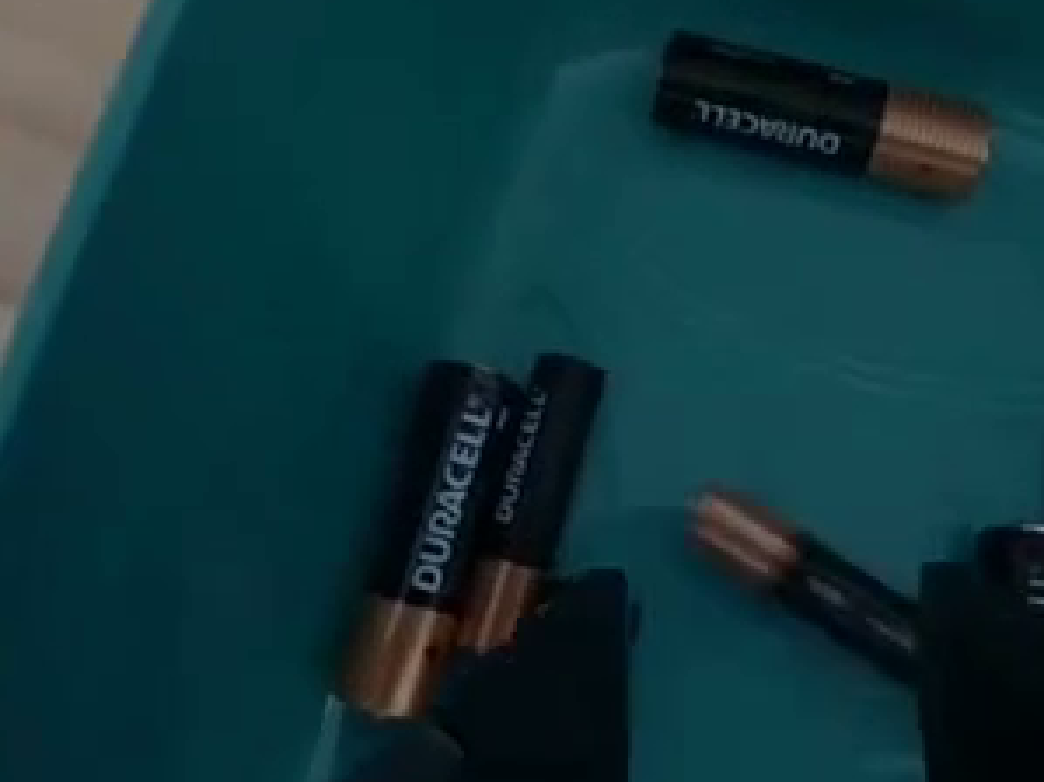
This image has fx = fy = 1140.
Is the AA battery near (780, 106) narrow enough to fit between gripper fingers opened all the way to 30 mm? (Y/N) Y
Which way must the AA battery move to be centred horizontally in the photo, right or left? left
